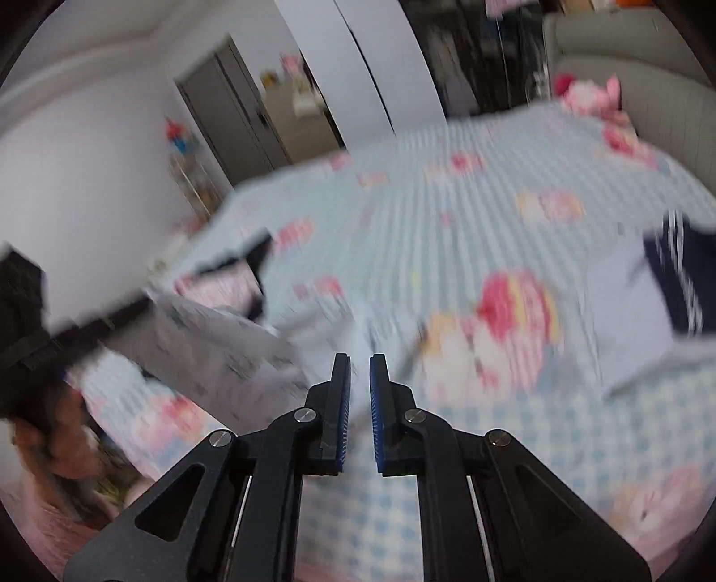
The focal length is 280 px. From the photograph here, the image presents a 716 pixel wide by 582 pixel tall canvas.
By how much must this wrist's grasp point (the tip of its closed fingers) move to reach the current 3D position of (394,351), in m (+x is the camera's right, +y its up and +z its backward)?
(0.050, -0.042, -0.233)

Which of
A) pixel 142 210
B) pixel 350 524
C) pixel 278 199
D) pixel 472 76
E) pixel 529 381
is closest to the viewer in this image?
pixel 350 524

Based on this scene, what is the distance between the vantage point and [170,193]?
6.687 ft

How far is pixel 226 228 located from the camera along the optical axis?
1108 mm

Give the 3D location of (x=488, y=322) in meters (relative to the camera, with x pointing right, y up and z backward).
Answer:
(0.176, -0.040, -0.336)

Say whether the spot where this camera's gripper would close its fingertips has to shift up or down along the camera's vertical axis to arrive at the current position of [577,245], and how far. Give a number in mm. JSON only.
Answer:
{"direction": "up", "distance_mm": 114}

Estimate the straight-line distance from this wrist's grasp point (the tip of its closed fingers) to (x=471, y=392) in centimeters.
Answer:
21.4

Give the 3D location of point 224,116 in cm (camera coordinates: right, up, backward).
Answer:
(-130.7, 174.9, -209.1)

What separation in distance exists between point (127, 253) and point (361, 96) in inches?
84.97

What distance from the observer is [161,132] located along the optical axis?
1872 millimetres

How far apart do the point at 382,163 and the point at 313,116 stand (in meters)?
1.20

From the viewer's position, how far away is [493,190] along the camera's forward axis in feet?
1.80

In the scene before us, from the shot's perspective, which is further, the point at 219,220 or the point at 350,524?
the point at 219,220

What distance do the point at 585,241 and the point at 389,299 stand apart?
360 millimetres

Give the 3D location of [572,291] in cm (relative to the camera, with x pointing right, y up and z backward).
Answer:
(30.6, 0.1, -30.2)

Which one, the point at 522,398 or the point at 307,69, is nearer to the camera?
the point at 522,398

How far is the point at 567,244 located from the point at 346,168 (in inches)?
36.17

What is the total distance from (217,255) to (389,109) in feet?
4.97

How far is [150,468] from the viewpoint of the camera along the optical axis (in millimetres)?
305

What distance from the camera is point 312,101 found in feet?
5.32

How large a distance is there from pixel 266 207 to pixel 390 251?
754 millimetres

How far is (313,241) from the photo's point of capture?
69.4cm

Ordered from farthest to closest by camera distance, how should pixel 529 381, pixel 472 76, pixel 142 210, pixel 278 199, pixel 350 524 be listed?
1. pixel 142 210
2. pixel 472 76
3. pixel 278 199
4. pixel 529 381
5. pixel 350 524

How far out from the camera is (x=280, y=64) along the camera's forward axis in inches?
64.11

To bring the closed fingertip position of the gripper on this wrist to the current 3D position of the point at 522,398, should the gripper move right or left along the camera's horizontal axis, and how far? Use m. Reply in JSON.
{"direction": "right", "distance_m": 0.181}

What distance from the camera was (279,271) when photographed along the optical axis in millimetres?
649

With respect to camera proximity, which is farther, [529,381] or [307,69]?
[307,69]
